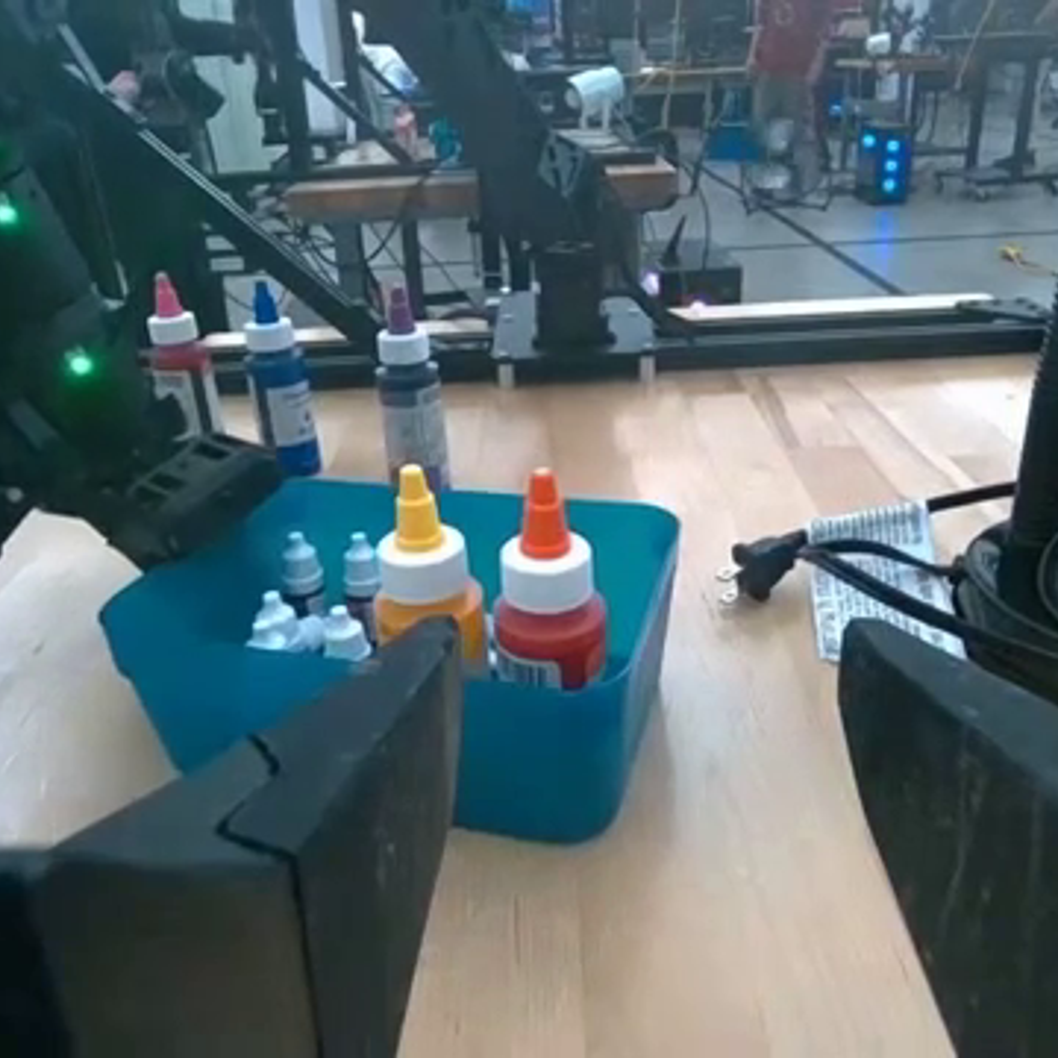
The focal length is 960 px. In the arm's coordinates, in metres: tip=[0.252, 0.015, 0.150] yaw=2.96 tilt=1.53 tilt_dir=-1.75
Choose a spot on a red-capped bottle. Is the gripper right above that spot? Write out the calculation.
Red-capped bottle: pixel (548, 615)
Where the gripper would land: below the picture
Error right in the picture ≈ -0.019 m
Error up in the picture ≈ 0.147 m
Picture right, in the arm's axes = (cos(yaw), sin(yaw)) = (cos(2.96), sin(2.96)) = (-0.984, 0.181)
Picture up, in the arm's axes = (-sin(yaw), cos(yaw)) = (-0.181, -0.984)
Move = error right × picture right + error up × picture up = -0.019 × (-0.984, 0.181) + 0.147 × (-0.181, -0.984) = (-0.008, -0.148) m
Target = tip + move = (0.252, 0.015) + (-0.008, -0.148) = (0.244, -0.133) m
Distance to move = √((-0.008)² + (-0.148)²) = 0.148 m
Lined up (within 0.02 m)? 0.148 ≥ 0.02, so no
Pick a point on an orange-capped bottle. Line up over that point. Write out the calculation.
Orange-capped bottle: pixel (430, 589)
Where the gripper would land: below the picture
Error right in the picture ≈ -0.054 m
Error up in the picture ≈ 0.159 m
Picture right, in the arm's axes = (cos(yaw), sin(yaw)) = (cos(2.96), sin(2.96)) = (-0.984, 0.181)
Picture up, in the arm's axes = (-sin(yaw), cos(yaw)) = (-0.181, -0.984)
Move = error right × picture right + error up × picture up = -0.054 × (-0.984, 0.181) + 0.159 × (-0.181, -0.984) = (0.024, -0.166) m
Target = tip + move = (0.252, 0.015) + (0.024, -0.166) = (0.276, -0.151) m
Distance to move = √(0.024² + (-0.166)²) = 0.168 m
Already lined up (within 0.02 m)? 0.168 ≥ 0.02, so no
